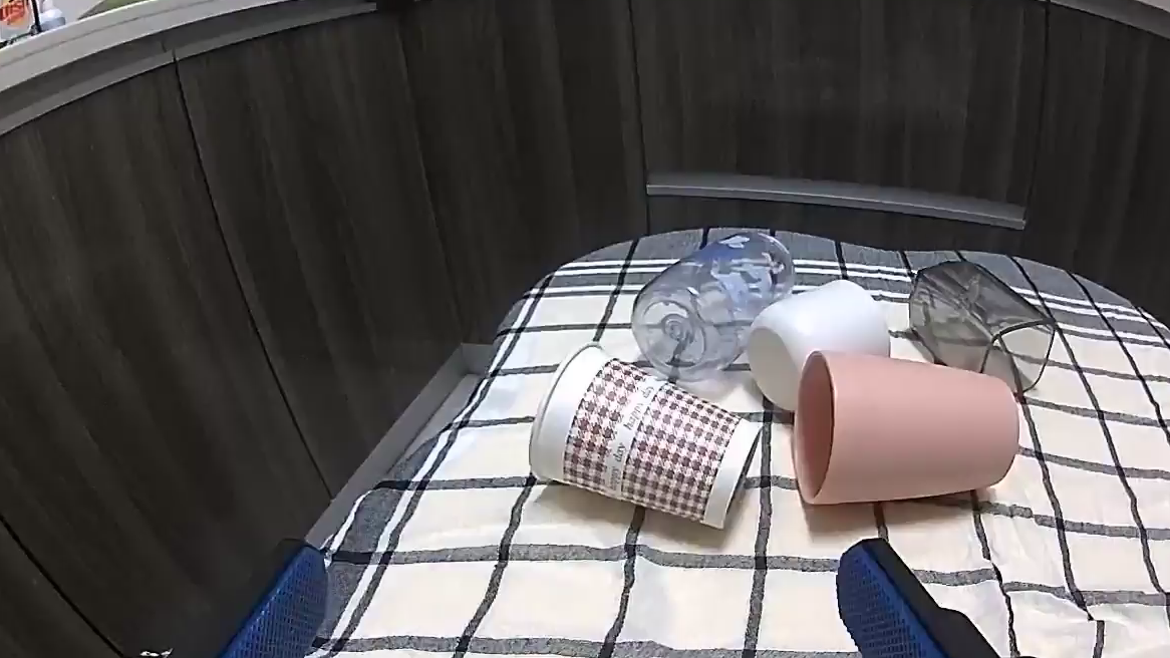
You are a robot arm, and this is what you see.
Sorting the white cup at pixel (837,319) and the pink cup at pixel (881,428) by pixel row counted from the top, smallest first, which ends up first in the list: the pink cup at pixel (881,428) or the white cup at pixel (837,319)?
the white cup
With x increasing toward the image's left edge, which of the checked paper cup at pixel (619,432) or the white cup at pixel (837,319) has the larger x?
the checked paper cup
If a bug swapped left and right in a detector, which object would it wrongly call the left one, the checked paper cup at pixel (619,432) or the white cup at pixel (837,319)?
the white cup
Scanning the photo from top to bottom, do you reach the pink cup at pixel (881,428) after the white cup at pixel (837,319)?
yes
